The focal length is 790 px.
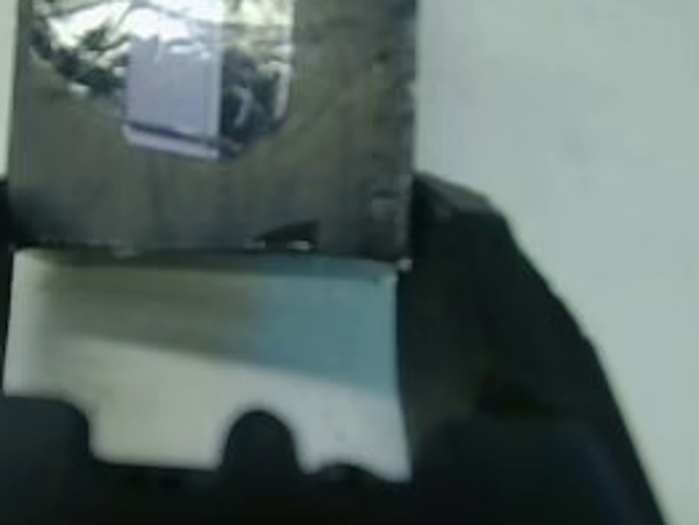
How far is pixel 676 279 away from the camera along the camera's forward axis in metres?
0.186

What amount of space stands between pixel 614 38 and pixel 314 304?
3.84 inches

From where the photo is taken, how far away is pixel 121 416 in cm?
14.2

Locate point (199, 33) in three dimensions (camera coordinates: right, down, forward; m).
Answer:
(-0.020, -0.031, 0.106)

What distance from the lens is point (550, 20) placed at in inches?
7.58

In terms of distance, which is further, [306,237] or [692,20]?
[692,20]

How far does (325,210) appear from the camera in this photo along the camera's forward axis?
0.105m

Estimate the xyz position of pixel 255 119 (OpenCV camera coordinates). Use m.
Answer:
(-0.012, -0.019, 0.105)

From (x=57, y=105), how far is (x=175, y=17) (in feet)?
0.066

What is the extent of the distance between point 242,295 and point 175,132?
58 millimetres

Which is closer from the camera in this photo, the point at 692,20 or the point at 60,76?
the point at 60,76

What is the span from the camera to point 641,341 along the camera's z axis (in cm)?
17.9

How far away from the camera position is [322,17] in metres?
0.108

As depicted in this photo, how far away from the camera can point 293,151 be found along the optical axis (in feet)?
0.345

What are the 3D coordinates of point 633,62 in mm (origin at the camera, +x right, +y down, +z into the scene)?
(64, -46, 198)

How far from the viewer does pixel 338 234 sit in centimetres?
10.4

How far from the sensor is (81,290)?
14.5 centimetres

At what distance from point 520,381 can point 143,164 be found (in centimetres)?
5.5

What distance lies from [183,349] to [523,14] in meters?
0.109

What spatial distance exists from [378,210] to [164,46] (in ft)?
0.120
